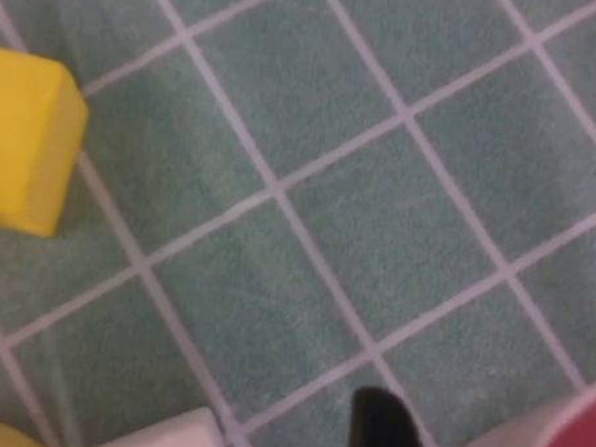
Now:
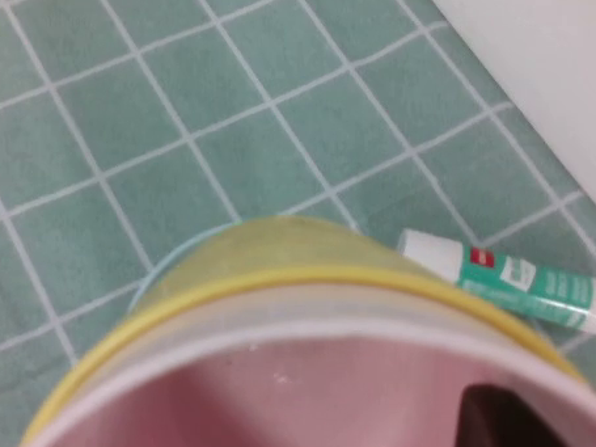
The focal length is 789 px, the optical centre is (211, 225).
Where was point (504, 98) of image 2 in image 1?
out of view
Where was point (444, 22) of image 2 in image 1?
out of view
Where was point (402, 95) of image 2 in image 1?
out of view
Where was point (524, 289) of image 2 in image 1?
out of view
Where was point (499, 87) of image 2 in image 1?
out of view
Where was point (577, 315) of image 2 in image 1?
out of view
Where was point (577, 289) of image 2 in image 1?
out of view
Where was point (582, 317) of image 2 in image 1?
out of view
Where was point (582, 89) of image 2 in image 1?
out of view
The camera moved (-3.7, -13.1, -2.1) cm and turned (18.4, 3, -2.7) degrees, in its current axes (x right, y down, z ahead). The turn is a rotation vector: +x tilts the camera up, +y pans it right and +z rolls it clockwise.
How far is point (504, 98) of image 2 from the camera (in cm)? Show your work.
In image 1: out of view, so can't triangulate
Depth: about 36.4 cm
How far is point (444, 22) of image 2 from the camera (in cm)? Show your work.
In image 1: out of view, so can't triangulate
Depth: about 38.2 cm
